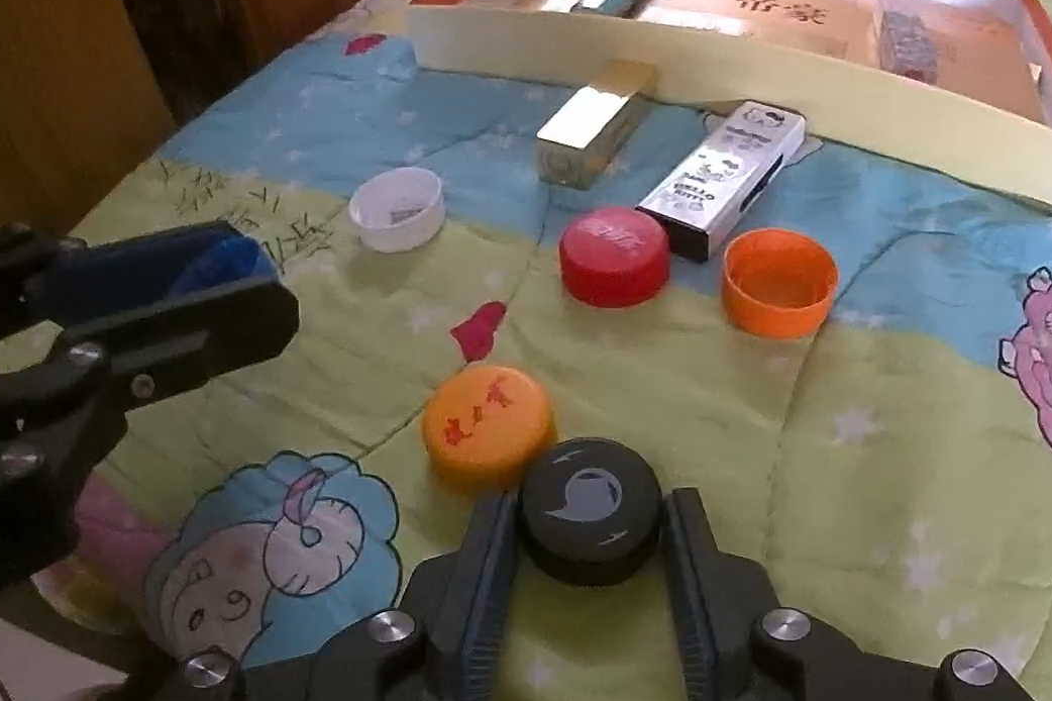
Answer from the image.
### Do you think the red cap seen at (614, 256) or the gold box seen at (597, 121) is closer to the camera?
The red cap is closer to the camera.

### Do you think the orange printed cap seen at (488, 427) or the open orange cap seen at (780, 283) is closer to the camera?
The orange printed cap is closer to the camera.

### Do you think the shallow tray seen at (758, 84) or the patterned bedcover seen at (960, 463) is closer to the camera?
The patterned bedcover is closer to the camera.

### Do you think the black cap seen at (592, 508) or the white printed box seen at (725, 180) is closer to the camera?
The black cap is closer to the camera.

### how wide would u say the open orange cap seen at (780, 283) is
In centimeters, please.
About 3.0cm, judging by the image.

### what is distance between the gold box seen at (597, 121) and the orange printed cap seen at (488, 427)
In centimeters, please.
That's roughly 11.5cm.

